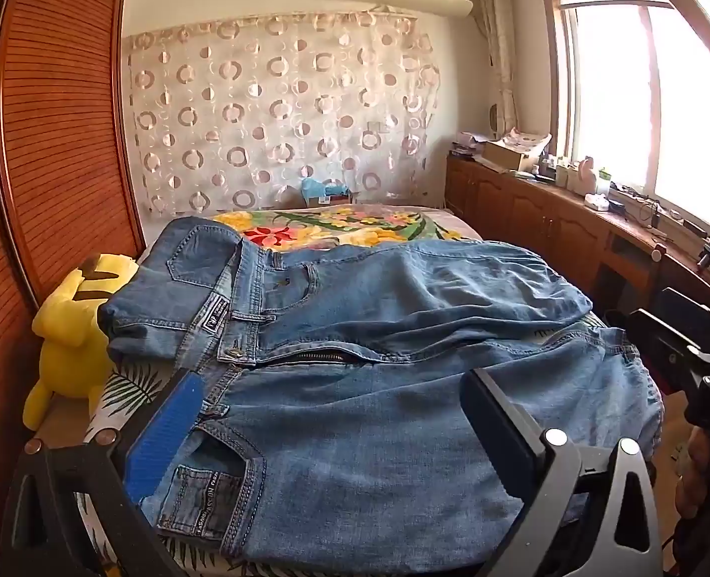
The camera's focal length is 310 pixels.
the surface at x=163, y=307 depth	30 centimeters.
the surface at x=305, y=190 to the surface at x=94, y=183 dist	147 centimeters.
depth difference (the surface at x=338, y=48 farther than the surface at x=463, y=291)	122 centimeters.
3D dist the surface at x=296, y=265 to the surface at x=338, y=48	196 centimeters.
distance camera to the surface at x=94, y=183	74 centimeters.
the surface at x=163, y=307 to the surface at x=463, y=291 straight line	37 centimeters.
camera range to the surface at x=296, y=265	46 centimeters.
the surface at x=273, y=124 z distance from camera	181 centimeters.
